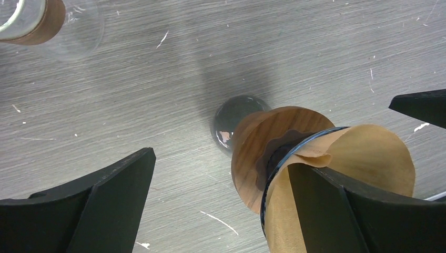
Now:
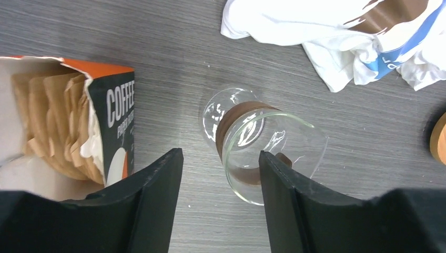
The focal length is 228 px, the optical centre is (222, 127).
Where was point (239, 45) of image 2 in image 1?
out of view
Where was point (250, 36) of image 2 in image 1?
out of view
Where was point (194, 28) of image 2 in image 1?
out of view
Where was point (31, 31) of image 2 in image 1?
out of view
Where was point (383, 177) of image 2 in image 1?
[285, 20]
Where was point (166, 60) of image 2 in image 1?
out of view
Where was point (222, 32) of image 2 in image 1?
out of view
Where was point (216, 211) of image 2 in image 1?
[109, 130]
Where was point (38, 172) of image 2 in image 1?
out of view
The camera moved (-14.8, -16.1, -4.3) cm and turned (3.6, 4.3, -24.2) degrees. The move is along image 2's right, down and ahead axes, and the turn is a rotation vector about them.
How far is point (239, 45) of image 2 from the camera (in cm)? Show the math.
Same point in image 1: out of view, so can't triangulate
Estimated depth ≈ 26.5 cm
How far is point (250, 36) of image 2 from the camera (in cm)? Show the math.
Same point in image 1: out of view, so can't triangulate
Estimated depth ≈ 26.4 cm
